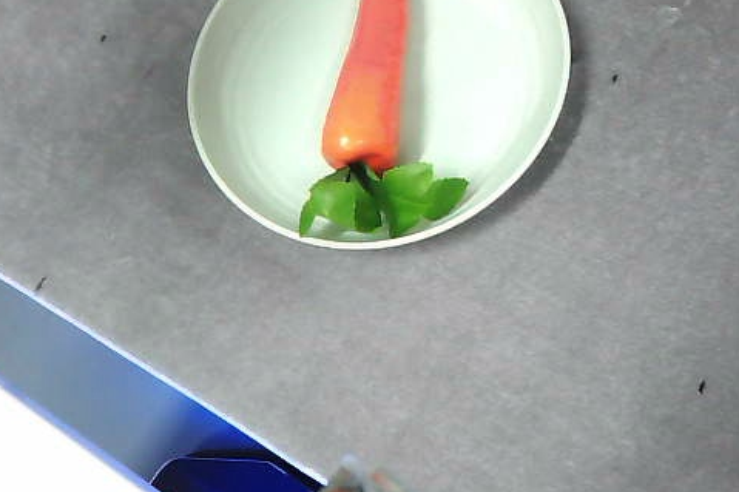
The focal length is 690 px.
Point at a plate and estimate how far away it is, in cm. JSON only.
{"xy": [489, 40], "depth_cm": 37.5}
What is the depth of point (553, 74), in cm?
34.5
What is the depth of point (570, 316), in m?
0.34
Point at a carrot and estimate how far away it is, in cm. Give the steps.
Pixel: (361, 127)
Edge pixels: (341, 72), (401, 77)
Span in the image = sqrt((401 - 341)^2 + (77 - 72)^2) = 60 px
Actual span ≈ 3.1 cm
Depth = focal length * actual span / span in the image = 690 * 3.1 / 60 = 35.6 cm
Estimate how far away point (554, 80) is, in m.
0.34
